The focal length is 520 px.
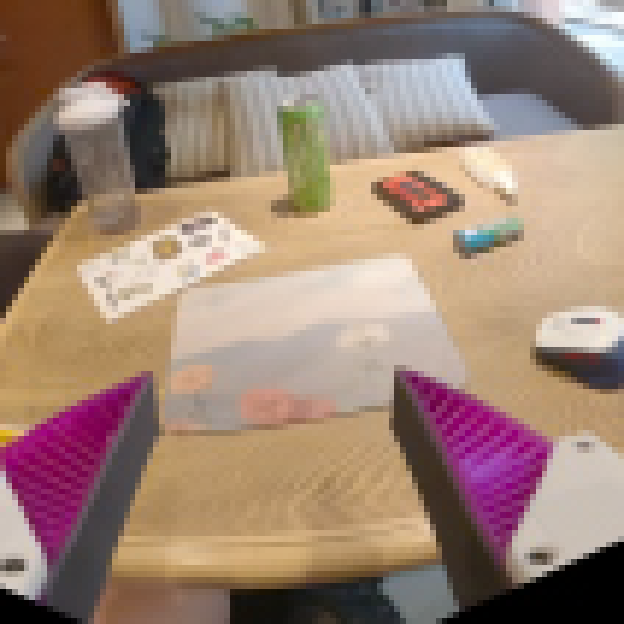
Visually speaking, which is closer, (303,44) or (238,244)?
(238,244)

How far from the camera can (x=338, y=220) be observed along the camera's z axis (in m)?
0.667

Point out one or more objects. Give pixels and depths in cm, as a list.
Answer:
- paper sheet [167,261]: 63.3 cm
- green bottle [309,156]: 64.5 cm
- light mouse mat [297,350]: 48.3 cm
- dark red book [420,197]: 66.2 cm
- grey sofa [309,50]: 154.5 cm
- white computer mouse [585,344]: 39.0 cm

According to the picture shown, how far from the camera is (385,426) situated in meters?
0.404

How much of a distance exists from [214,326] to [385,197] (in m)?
0.312

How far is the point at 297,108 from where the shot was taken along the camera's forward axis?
24.07 inches

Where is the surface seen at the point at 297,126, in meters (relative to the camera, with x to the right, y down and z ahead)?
(-0.017, -0.232, 0.619)

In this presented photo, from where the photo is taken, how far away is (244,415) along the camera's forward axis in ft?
1.403

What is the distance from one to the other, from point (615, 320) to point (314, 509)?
0.288 meters

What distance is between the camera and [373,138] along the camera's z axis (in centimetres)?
132.7

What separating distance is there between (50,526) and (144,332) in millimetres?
460

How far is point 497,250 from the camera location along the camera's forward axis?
0.568 m

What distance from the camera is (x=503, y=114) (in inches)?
54.17

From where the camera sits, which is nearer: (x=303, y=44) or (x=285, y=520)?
(x=285, y=520)

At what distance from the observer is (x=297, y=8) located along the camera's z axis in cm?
247.8

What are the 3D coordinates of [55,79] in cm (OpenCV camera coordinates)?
(-159.2, -137.8, 266.8)

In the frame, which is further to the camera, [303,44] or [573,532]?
[303,44]

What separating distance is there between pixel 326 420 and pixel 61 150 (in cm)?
134.7
